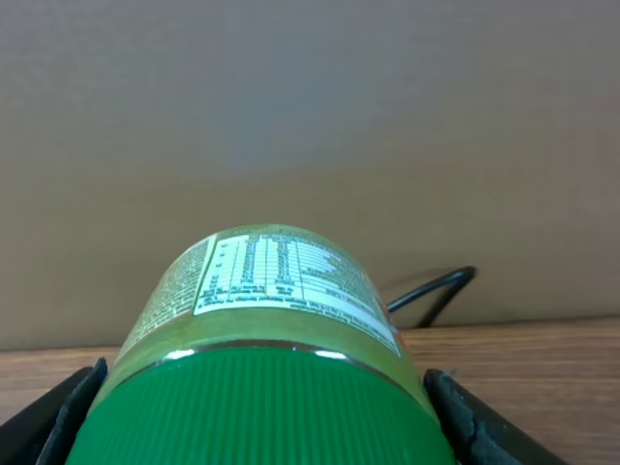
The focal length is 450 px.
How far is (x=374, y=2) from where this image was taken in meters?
0.175

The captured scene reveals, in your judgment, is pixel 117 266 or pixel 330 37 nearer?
pixel 330 37

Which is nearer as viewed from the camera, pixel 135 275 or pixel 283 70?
pixel 283 70

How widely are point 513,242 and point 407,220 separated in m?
0.062

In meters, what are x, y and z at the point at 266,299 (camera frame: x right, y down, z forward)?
(-0.008, 0.012, 0.078)

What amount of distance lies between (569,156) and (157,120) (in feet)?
0.643

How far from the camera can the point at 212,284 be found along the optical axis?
8.4 centimetres

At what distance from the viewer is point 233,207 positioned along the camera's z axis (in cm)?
23.9

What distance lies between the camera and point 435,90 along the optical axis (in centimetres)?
19.9

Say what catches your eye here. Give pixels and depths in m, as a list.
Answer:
- jar (266, 381): 0.062 m

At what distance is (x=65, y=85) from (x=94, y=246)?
0.331ft

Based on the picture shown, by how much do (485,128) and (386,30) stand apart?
0.219 feet

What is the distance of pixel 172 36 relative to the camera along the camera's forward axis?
180 millimetres

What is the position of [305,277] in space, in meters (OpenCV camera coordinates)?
(-0.001, 0.009, 0.088)

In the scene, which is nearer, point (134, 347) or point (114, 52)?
point (134, 347)

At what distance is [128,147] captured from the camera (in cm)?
21.4

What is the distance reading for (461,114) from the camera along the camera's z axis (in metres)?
0.207

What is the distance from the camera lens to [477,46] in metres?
0.188
